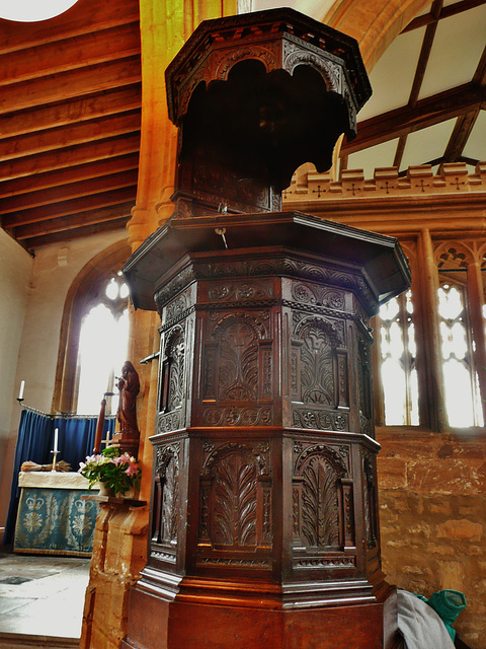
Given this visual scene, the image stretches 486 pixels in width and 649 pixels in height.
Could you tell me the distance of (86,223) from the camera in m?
10.5

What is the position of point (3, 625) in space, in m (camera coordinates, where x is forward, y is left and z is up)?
(3.34, 1.45, -1.82)

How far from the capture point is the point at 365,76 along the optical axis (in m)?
3.01

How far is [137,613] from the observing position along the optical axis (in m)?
2.25

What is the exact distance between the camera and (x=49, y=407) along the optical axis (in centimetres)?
1034

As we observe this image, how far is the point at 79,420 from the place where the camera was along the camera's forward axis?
1028 cm

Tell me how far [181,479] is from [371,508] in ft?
2.82

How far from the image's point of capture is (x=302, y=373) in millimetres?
2273

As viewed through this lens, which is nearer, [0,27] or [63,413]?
[0,27]

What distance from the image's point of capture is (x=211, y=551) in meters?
2.08

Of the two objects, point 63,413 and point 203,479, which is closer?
point 203,479

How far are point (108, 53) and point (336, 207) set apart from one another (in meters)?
3.78

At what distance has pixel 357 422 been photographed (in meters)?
2.32

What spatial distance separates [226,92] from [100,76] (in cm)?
463

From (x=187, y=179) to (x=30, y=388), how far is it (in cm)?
825

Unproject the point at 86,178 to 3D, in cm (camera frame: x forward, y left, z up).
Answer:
(886, 252, 234)

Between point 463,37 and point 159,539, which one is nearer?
point 159,539

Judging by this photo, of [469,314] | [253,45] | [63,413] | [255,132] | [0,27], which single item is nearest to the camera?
[253,45]

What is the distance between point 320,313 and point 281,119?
1336 mm

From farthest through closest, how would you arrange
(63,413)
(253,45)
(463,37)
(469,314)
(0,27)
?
1. (63,413)
2. (463,37)
3. (0,27)
4. (469,314)
5. (253,45)

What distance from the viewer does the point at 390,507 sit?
3779mm

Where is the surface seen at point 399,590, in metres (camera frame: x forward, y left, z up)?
(3.13, -0.89, -1.51)

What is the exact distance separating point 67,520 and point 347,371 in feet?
22.9
